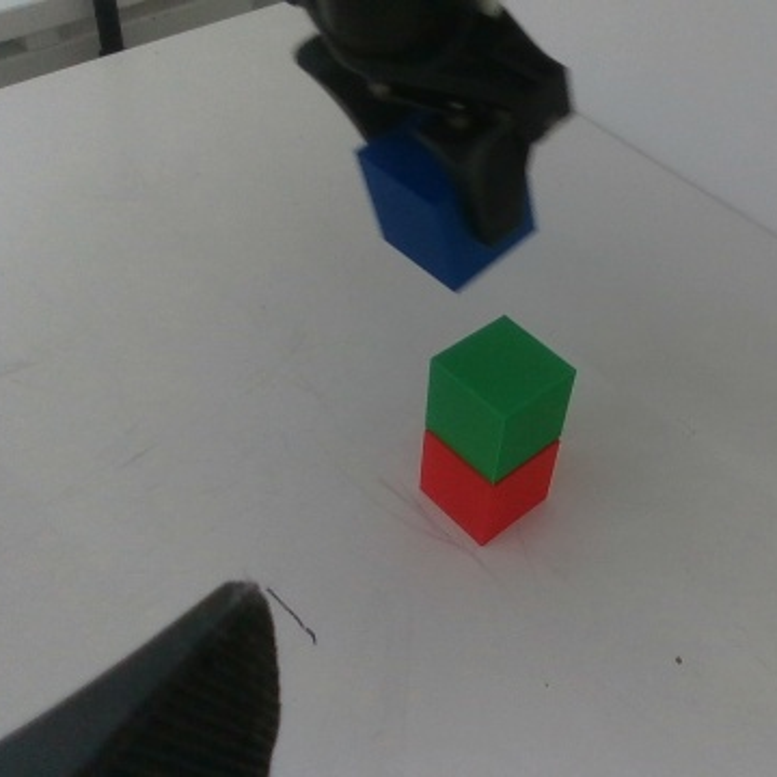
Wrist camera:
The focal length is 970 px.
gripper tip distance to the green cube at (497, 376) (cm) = 33.5
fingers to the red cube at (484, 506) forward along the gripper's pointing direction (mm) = 338
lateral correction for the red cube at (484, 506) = left
